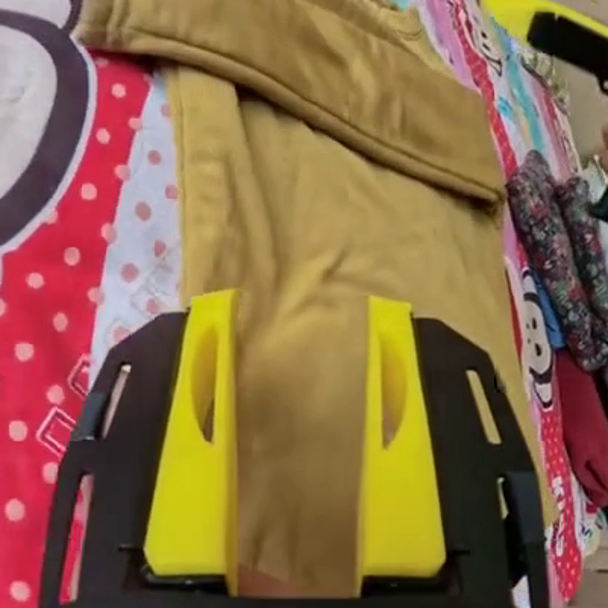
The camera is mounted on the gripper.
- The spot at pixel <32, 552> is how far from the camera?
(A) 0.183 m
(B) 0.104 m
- (A) 0.183 m
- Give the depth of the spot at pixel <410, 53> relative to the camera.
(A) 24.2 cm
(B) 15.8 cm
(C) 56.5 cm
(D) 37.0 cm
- (C) 56.5 cm
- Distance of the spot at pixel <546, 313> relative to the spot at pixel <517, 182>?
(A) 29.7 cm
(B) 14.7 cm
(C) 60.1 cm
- (A) 29.7 cm
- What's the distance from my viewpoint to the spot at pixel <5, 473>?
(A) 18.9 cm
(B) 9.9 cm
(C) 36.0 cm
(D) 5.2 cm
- (A) 18.9 cm
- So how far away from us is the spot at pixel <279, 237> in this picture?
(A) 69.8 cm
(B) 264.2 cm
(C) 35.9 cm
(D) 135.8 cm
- (C) 35.9 cm
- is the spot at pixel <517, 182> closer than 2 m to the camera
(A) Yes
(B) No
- (A) Yes
